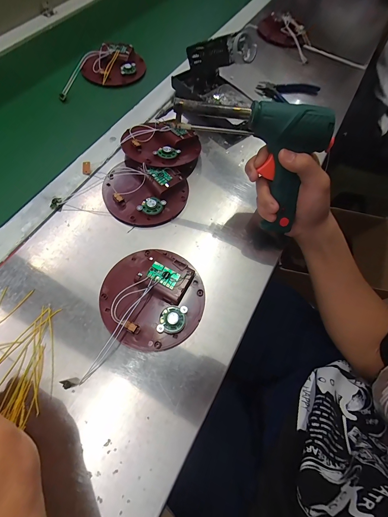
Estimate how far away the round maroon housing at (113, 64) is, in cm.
49.1
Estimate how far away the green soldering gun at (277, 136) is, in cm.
29.5
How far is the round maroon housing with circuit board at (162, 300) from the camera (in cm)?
29.3
